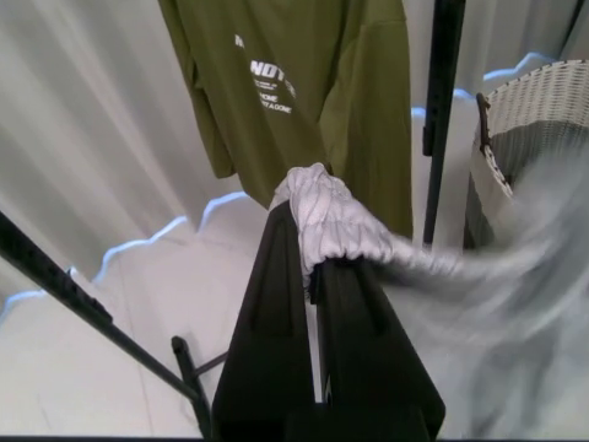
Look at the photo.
**I'm trying to figure out if the spot at (459, 111) or the spot at (86, 366) is closer to the camera. Which?**
spot at (86, 366)

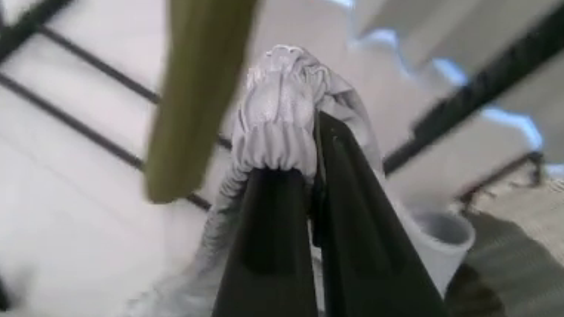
**I'm trying to figure out if the spot at (435, 57) or the spot at (228, 48) is closer to the camera. Which?**
spot at (228, 48)

